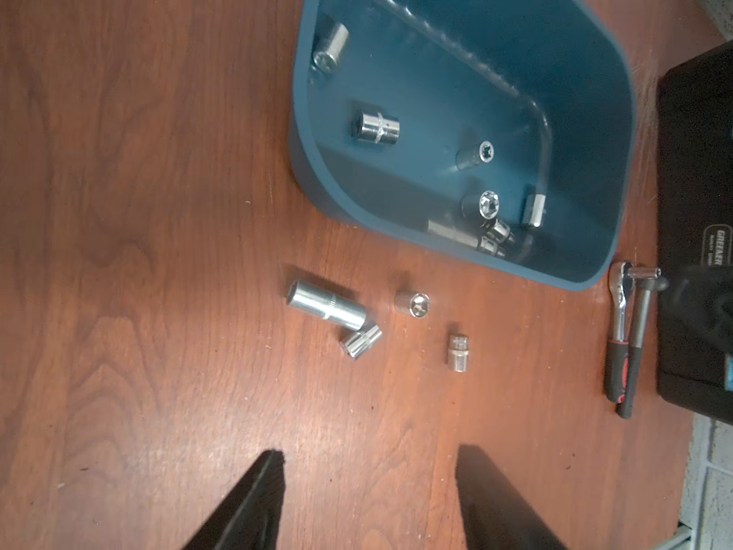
- When you look at this photo, can you tell me which of the two, the long socket located at [326, 305] or the short socket located at [456, 354], is positioned farther away from the camera that took it? Tell me briefly.
- That's the short socket.
- How far back from the lens is the surface at [560, 134]? Measure in mm. Roughly is fine. Tell me briefly.
- It's roughly 273 mm from the lens.
- When you look at this photo, can you tell me which of the two, the ratchet wrench located at [621, 333] or the hex-mouthed socket located at [413, 303], is positioned farther away from the camera that took it? Tell me briefly.
- The ratchet wrench is more distant.
- Please report the distance between the lens and the surface at [728, 100]. Measure in mm. Roughly is fine. Tell me briefly.
- Maybe 312 mm.
